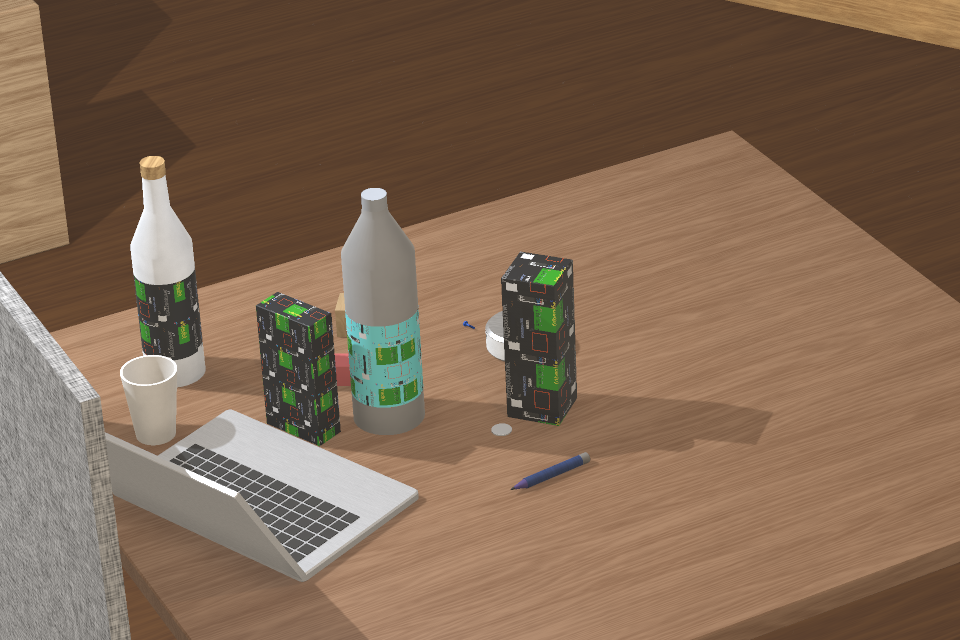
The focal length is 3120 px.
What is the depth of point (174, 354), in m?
3.875
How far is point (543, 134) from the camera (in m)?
6.118
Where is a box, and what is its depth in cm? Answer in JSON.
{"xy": [539, 338], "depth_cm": 373.1}
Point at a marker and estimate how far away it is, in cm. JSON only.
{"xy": [553, 471], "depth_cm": 368.8}
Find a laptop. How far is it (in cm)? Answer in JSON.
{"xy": [276, 482], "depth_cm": 368.9}
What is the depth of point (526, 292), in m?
3.703
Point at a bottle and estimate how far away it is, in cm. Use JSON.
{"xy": [166, 279], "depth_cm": 381.8}
